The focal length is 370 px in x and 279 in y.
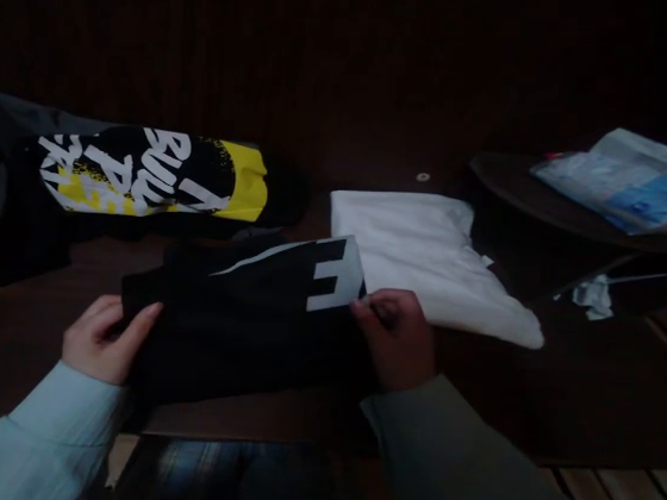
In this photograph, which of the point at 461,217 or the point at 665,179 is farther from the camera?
the point at 461,217

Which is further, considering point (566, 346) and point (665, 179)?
point (566, 346)

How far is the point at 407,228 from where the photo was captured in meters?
0.550

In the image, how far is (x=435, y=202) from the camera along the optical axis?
627 mm

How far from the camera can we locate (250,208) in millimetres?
467

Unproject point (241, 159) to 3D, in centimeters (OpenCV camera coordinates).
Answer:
(-11.5, -15.2, 44.7)

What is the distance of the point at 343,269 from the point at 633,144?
1.284 feet

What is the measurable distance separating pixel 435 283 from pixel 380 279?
6.9 centimetres

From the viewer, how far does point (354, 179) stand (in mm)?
626

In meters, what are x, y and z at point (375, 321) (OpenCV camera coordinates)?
(0.032, 0.081, 0.340)

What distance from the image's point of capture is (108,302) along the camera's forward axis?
263 mm

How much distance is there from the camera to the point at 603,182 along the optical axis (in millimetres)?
490

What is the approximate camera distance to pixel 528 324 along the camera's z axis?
1.666 feet

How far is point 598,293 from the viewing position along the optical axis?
68.9cm

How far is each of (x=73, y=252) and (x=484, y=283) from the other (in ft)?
1.701

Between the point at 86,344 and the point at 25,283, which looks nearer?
the point at 86,344

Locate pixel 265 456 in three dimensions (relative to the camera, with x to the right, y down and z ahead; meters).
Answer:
(-0.090, 0.353, 0.484)

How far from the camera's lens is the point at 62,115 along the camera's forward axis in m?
0.378

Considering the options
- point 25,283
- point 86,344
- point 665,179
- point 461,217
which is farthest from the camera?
point 461,217

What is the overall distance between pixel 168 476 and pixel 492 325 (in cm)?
43.7

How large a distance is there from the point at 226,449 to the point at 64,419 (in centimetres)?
31.5

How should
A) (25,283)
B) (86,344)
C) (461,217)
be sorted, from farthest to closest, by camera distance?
(461,217)
(25,283)
(86,344)

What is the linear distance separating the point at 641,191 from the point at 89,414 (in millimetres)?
590
